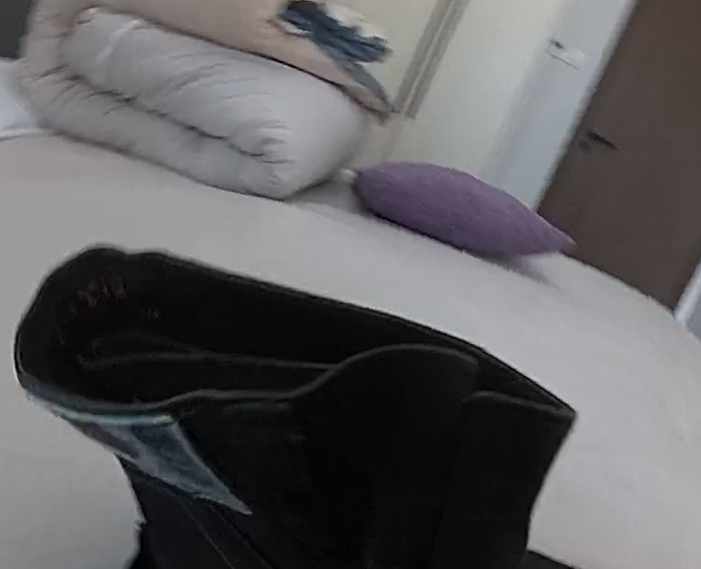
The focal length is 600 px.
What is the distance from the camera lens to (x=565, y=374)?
0.67 metres

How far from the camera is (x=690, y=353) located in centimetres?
108.4

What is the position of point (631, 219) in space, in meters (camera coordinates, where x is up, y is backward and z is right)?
(0.398, -2.906, 1.434)

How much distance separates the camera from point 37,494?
0.26 m

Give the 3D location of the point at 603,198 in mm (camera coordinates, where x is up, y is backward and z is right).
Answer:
(495, -2910, 1272)

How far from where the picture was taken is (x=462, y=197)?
3.605 ft

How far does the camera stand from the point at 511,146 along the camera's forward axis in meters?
2.91

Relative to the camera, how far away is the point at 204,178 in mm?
972

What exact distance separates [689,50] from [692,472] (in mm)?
2902

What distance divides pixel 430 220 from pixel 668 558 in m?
0.80

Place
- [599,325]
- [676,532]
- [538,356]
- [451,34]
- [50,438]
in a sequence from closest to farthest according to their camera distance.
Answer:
[50,438]
[676,532]
[538,356]
[599,325]
[451,34]

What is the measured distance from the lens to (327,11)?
42.73 inches

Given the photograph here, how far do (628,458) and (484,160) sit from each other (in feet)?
6.83

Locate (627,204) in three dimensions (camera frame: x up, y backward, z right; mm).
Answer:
(477, -2894, 1405)

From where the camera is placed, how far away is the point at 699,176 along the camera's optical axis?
109.51 inches

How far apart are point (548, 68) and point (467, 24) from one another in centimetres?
69.3

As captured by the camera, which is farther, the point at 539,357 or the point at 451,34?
the point at 451,34

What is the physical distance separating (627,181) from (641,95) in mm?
474

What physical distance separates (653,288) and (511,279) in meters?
2.33

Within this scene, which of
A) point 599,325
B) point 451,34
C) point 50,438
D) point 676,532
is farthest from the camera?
point 451,34

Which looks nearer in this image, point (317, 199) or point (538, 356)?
point (538, 356)

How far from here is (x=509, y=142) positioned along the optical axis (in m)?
2.91

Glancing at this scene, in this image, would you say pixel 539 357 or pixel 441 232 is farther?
pixel 441 232
